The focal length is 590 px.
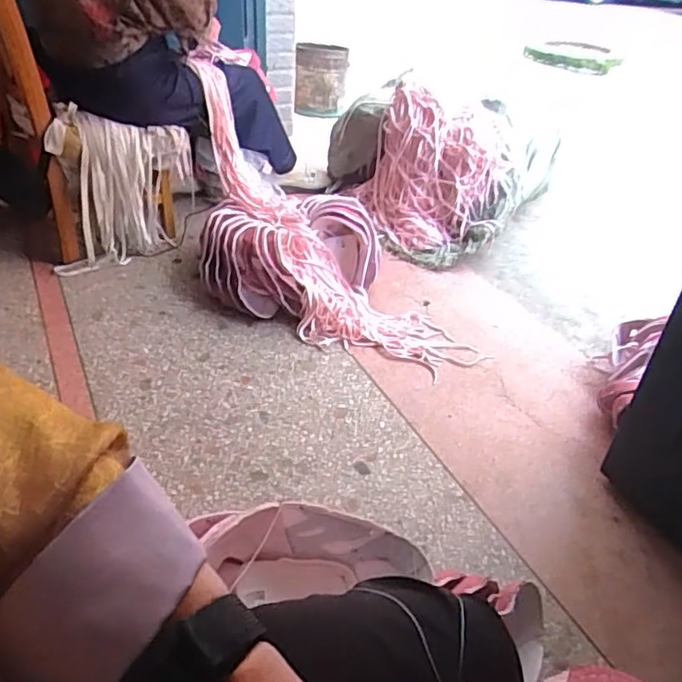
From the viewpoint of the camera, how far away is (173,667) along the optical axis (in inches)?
8.84

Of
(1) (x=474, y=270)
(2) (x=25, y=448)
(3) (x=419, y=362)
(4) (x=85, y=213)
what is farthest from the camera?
(1) (x=474, y=270)

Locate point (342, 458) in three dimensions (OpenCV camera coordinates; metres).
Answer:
(0.002, 0.209, 1.059)

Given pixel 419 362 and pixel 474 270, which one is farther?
pixel 474 270

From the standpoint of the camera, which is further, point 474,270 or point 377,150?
point 377,150

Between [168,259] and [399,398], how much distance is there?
76.9 centimetres

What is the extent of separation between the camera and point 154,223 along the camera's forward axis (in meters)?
1.624

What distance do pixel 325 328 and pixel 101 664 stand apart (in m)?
1.130

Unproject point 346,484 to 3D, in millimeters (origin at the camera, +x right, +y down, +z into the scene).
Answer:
(9, 245, 1013)

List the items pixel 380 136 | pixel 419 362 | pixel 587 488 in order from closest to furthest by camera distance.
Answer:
pixel 587 488 → pixel 419 362 → pixel 380 136

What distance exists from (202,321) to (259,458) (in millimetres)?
440

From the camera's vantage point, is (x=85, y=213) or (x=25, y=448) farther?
(x=85, y=213)

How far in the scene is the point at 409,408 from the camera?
3.865ft

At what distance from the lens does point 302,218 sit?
1.475 meters

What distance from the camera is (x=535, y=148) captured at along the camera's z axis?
6.086 ft

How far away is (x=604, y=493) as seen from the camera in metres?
1.031

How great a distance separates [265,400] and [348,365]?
206 millimetres

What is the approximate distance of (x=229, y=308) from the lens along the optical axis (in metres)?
1.420

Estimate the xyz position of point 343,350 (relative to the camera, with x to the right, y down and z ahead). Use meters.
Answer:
(0.006, 0.022, 1.311)

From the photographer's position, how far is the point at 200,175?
6.048 feet

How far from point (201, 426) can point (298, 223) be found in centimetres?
59.5

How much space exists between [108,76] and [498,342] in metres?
1.146

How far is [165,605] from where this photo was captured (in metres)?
0.227
